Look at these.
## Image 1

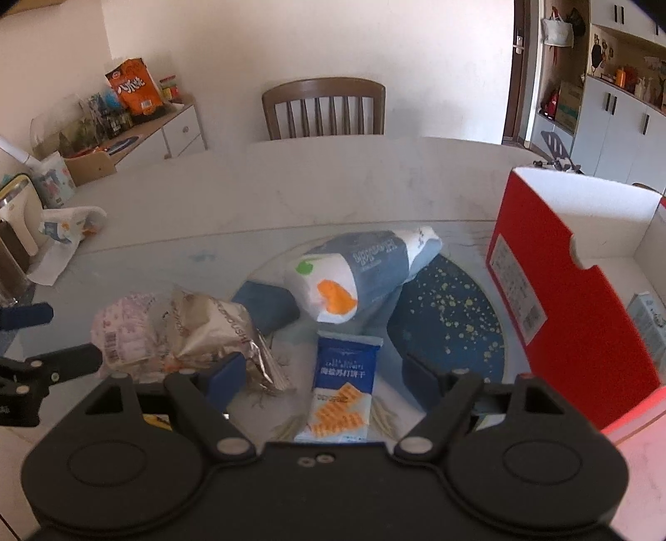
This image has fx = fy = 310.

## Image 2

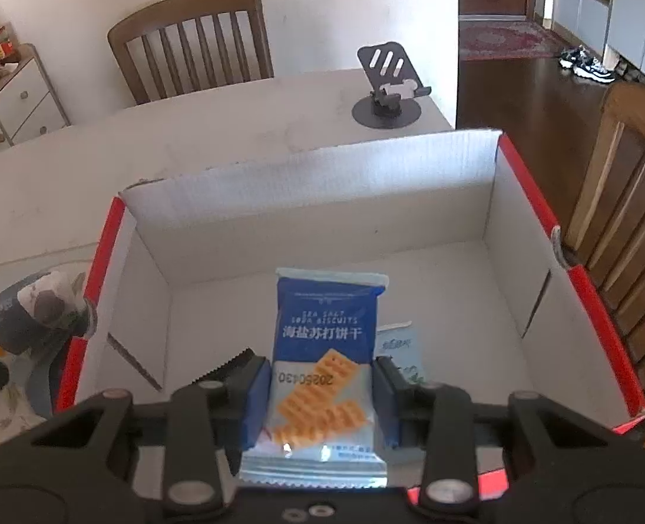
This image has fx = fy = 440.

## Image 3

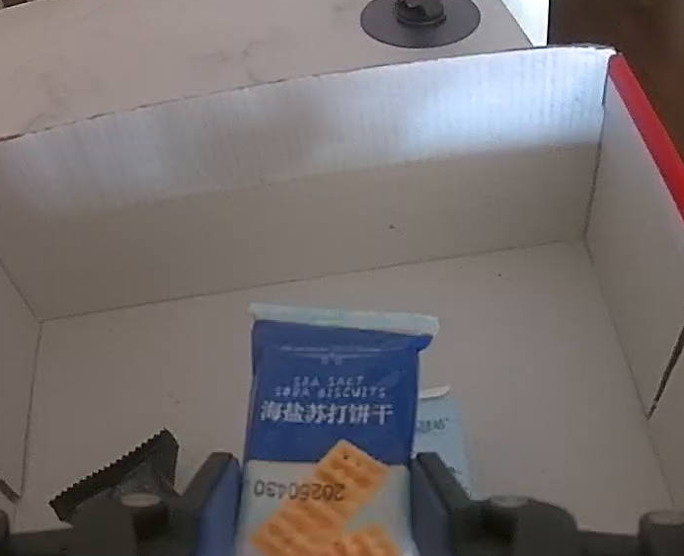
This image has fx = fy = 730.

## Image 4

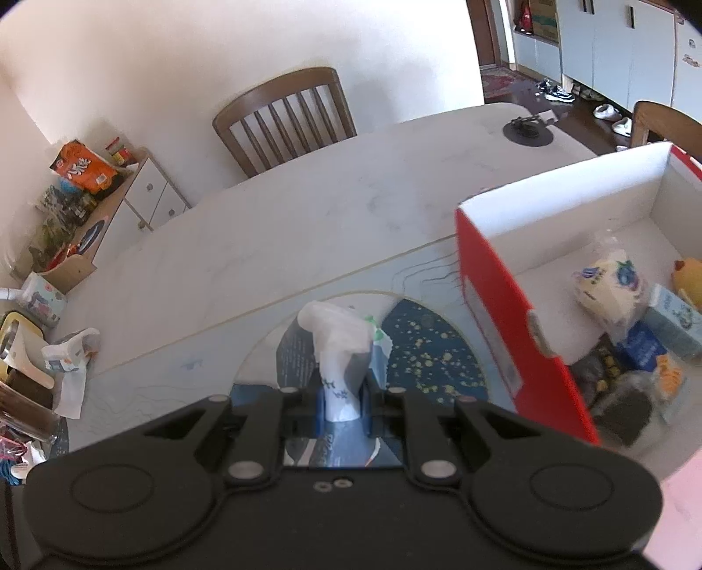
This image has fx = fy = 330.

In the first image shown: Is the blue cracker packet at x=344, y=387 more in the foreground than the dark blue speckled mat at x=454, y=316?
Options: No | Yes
Yes
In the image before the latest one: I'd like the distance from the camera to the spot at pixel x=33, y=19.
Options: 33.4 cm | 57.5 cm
57.5 cm
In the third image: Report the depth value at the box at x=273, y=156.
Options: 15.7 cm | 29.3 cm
29.3 cm
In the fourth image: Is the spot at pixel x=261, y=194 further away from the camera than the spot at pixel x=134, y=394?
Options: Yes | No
Yes
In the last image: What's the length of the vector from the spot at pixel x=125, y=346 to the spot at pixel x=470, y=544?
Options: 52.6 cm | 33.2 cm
52.6 cm
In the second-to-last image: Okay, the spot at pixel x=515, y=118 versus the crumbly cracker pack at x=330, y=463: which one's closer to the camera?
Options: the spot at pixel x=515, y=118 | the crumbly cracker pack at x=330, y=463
the crumbly cracker pack at x=330, y=463
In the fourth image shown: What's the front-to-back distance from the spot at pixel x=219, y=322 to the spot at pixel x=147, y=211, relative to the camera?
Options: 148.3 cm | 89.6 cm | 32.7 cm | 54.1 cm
54.1 cm
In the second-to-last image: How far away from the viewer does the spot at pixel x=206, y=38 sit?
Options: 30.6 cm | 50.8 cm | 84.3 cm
50.8 cm
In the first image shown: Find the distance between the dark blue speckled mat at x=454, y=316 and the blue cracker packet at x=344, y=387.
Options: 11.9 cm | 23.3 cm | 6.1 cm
11.9 cm
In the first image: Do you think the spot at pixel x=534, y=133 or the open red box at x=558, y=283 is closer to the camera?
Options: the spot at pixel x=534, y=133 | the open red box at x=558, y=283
the open red box at x=558, y=283
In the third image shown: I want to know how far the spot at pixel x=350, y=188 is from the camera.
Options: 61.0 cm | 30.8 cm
30.8 cm
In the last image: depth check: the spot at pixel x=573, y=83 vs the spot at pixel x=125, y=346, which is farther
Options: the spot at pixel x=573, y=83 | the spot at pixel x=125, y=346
the spot at pixel x=573, y=83
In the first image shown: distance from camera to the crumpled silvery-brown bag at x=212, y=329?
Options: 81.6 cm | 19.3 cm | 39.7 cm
19.3 cm
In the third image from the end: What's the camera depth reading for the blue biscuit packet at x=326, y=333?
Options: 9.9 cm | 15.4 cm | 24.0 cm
15.4 cm
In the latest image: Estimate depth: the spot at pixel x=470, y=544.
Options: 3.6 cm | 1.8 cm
3.6 cm
